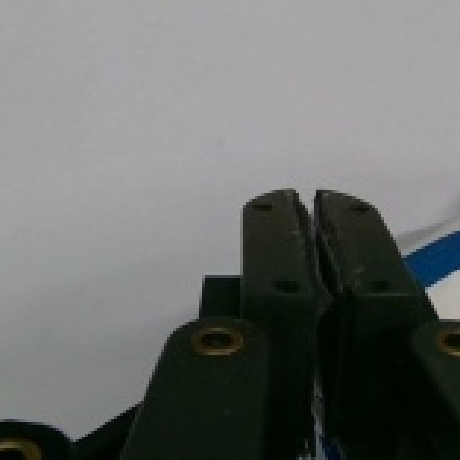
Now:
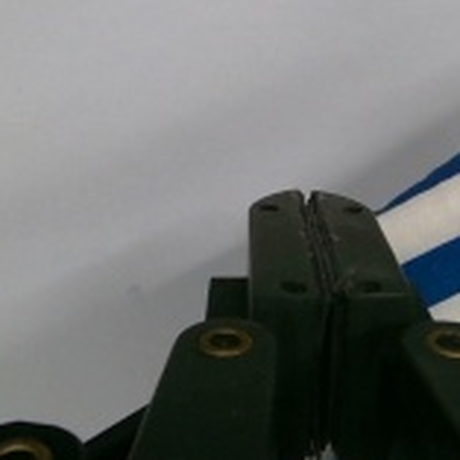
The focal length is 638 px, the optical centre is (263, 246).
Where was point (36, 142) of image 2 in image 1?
out of view
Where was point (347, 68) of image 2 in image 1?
out of view
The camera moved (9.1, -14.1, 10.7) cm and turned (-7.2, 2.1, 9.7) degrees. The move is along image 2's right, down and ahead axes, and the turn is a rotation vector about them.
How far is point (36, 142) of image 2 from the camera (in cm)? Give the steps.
Same point in image 1: out of view, so can't triangulate
Depth ≈ 15.8 cm
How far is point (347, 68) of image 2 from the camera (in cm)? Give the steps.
Same point in image 1: out of view, so can't triangulate
Depth ≈ 17.6 cm
